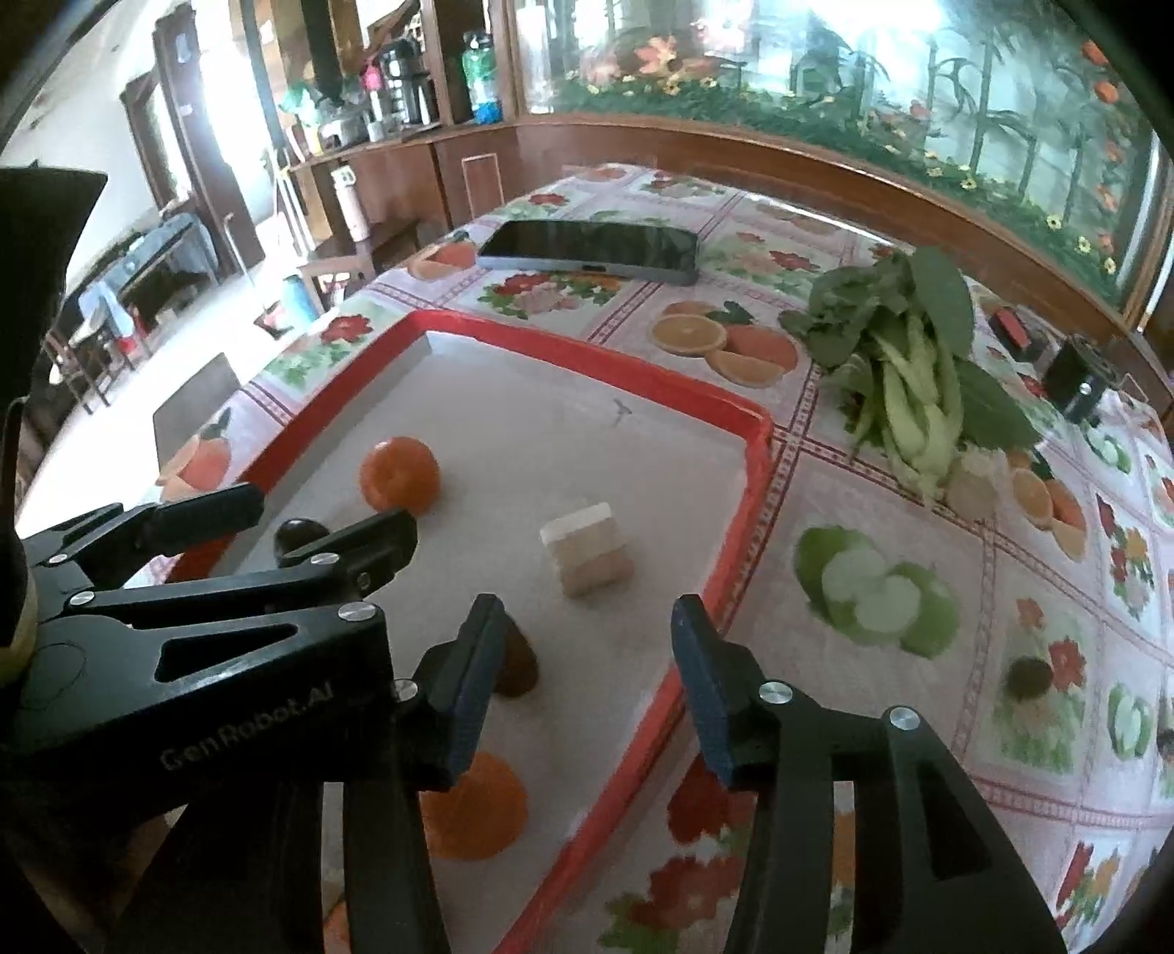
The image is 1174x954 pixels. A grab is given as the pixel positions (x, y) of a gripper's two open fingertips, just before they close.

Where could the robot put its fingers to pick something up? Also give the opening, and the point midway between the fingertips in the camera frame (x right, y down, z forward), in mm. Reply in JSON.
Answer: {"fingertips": [[565, 510], [610, 610]], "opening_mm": 44, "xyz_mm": [1, 25, 163]}

